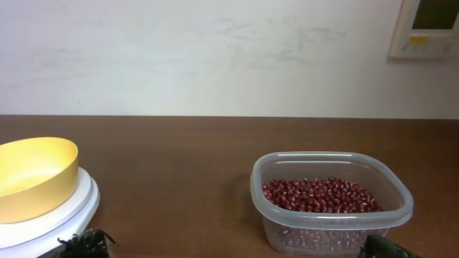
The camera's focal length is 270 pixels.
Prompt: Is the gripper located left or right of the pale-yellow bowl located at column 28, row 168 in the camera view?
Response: right

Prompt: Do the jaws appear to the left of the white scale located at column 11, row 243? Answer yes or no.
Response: No.

